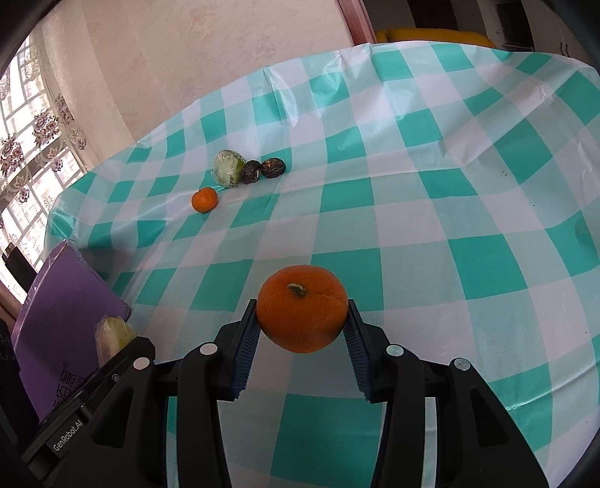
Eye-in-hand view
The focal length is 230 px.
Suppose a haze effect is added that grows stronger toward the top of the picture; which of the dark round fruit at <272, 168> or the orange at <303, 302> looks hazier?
the dark round fruit
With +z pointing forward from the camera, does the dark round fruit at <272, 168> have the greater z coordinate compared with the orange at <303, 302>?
yes
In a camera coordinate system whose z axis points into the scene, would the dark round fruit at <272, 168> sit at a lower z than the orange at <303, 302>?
no
